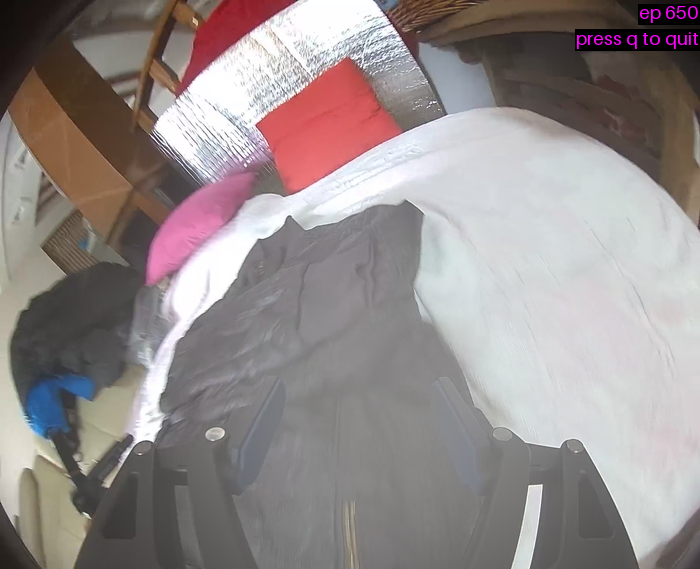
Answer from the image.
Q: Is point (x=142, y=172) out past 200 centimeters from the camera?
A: No
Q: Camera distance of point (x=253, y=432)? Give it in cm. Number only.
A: 7.7
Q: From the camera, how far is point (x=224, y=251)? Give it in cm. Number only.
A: 62.4
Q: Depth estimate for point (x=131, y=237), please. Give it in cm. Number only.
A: 83.0
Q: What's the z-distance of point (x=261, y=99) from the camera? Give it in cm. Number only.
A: 69.8
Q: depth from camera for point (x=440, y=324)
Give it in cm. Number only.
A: 22.2
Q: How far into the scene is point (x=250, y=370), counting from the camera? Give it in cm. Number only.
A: 26.1
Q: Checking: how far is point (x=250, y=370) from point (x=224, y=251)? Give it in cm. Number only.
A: 47.6
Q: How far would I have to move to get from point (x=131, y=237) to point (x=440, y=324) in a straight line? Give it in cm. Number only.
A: 123.2
